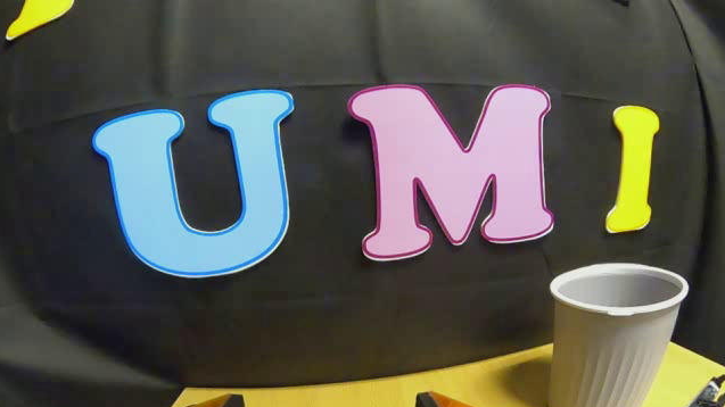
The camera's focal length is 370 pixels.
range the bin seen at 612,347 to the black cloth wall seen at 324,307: 465 millimetres
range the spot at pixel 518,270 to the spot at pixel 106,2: 966 millimetres
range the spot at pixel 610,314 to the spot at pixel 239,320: 576 millimetres
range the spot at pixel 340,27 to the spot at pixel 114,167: 445 millimetres
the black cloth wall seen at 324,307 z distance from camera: 590 millimetres
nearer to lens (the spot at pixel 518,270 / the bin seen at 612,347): The bin seen at 612,347
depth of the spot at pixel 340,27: 534 millimetres
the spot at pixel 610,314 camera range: 374 millimetres
